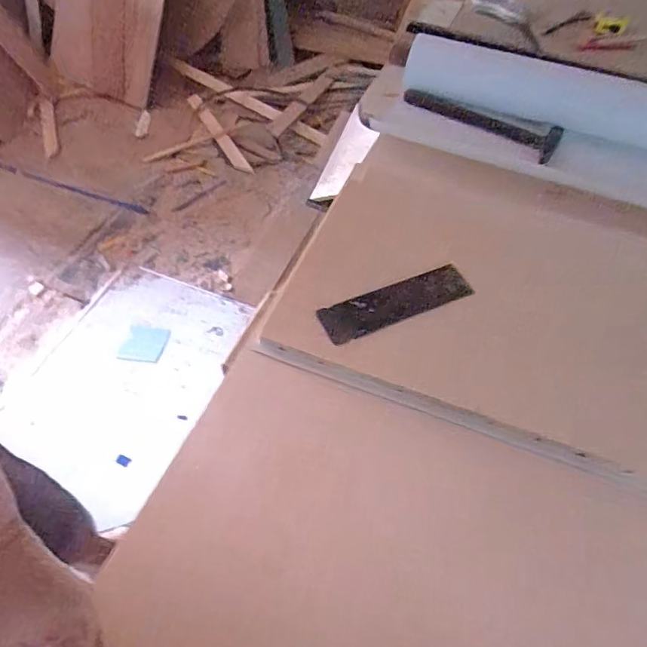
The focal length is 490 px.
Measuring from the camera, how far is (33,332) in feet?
4.835

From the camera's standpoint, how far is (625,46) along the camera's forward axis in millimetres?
1003

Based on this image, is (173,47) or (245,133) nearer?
(245,133)

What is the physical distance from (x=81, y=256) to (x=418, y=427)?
148.1cm

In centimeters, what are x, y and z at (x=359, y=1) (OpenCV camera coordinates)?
(12.9, -115.5, 175.5)

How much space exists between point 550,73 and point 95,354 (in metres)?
1.326

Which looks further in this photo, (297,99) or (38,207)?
(297,99)

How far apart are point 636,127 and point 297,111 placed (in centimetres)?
141.8

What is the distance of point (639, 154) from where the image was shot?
76.0 cm

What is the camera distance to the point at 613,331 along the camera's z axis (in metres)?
0.667

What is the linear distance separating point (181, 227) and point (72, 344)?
0.514 m

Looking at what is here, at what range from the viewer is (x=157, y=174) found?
6.167ft

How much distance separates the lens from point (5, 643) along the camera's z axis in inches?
12.39

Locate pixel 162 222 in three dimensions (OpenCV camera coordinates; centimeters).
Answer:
(-55.4, -34.9, 168.1)

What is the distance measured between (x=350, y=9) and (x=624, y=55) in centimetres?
120.1

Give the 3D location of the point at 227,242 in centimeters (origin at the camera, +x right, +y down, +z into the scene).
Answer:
(-32.7, -27.5, 166.1)

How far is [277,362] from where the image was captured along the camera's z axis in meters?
0.554

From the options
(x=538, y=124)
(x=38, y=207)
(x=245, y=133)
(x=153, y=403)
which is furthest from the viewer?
(x=245, y=133)

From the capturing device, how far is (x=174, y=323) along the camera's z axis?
1496 millimetres

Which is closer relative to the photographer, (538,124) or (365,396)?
(365,396)

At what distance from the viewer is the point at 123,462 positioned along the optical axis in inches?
49.27

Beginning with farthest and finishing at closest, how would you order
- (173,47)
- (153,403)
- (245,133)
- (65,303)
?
1. (173,47)
2. (245,133)
3. (65,303)
4. (153,403)

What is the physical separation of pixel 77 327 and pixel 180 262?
0.371 meters
